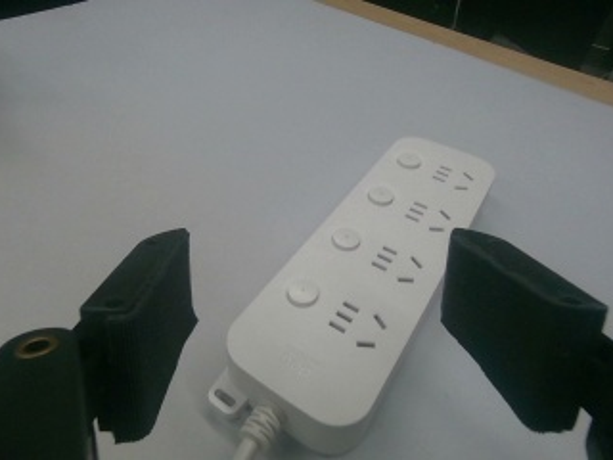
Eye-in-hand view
**Give me the range from the camera to the spot at (297, 424).**
Approx. 16.6 centimeters.

**If I'm looking through this camera, how far away is the spot at (215, 296)?**
Approx. 23.0 centimeters.

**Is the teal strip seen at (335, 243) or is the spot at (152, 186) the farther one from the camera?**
Not in view.

**Ranking the spot at (106, 129) and the strip seen at (364, 288) by distance from the camera, which comes out farther?**
The spot at (106, 129).

